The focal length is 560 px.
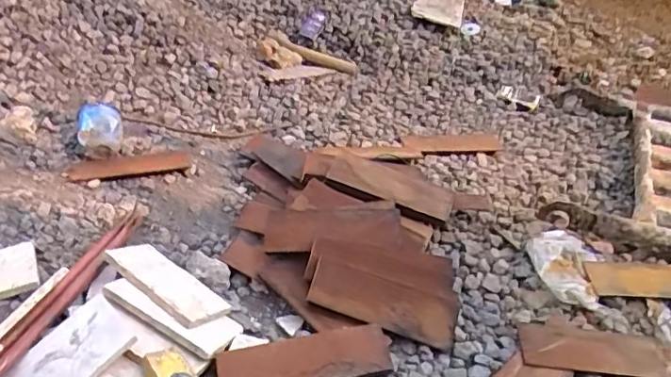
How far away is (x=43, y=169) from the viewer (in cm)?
120.7

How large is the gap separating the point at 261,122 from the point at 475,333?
77.5 cm

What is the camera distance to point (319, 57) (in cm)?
183.8

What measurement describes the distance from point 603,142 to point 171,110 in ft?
3.592

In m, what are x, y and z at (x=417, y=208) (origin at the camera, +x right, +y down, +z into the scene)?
(0.155, 0.038, 1.055)

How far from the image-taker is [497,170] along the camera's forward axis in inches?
50.25

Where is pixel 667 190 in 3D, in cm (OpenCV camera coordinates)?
(70.2, 0.5, 118.4)

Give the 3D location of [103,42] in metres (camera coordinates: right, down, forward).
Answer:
(-0.660, -0.413, 1.591)

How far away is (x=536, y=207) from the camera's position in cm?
117.8

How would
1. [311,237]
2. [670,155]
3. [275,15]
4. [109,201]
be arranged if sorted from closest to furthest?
[311,237], [109,201], [670,155], [275,15]

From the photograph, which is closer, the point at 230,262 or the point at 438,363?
the point at 438,363

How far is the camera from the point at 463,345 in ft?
2.977

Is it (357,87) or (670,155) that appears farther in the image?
(357,87)

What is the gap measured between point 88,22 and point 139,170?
2.061 ft

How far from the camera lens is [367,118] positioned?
4.730 ft

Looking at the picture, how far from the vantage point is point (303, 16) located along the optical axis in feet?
6.499

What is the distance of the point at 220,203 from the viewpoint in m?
1.184

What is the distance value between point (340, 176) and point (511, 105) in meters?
0.660

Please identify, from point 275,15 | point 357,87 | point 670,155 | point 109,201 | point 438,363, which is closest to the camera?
point 438,363

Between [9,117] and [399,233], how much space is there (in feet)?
3.058

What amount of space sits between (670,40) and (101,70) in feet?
5.680

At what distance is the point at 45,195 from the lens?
1.107 metres
